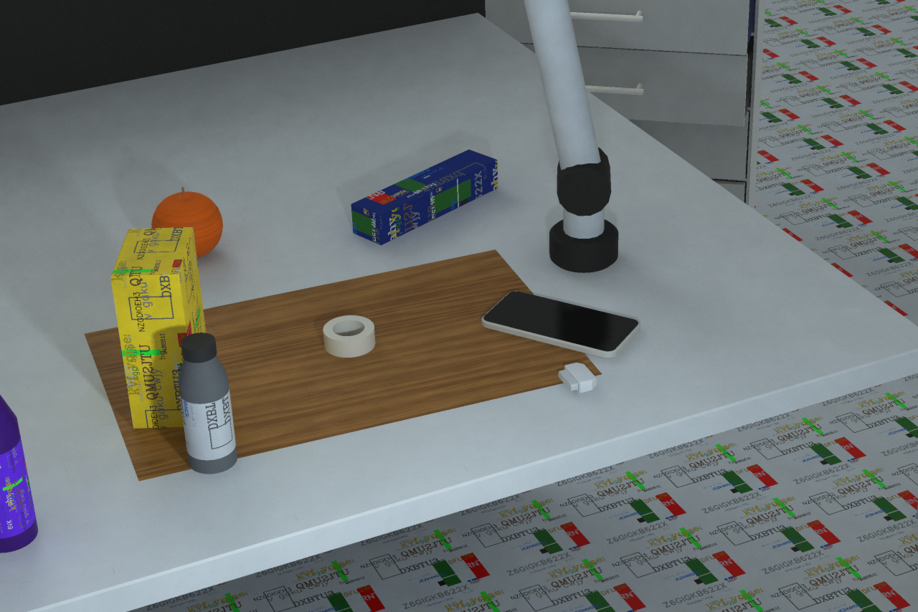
What distance separates the phone at column 561, row 324 from the camera (m)? A rough figure will do. Tell me briefly.
Answer:
Around 1.8 metres.
For the log: distance between the plug at column 577, row 378 and the phone at column 561, row 324 (m)? A rough figure will do. Answer in a sentence.
Answer:
It's about 0.1 metres.
Work out how far the bottle at column 206, row 406 is from the spot at pixel column 19, row 395. Give it in m. A rough figure will do. Tell me briefly.
Answer:
~0.3 metres
Need the farther of the bottle at column 206, row 406 and the spot at pixel column 661, row 293 from the camera. Answer in a sentence.
Answer:
I think the spot at pixel column 661, row 293.
Looking at this photo, what's the depth of the plug at column 577, row 378 (m)? A rough figure will do. Answer in a sentence.
Answer:
The plug at column 577, row 378 sits about 1.7 metres away.
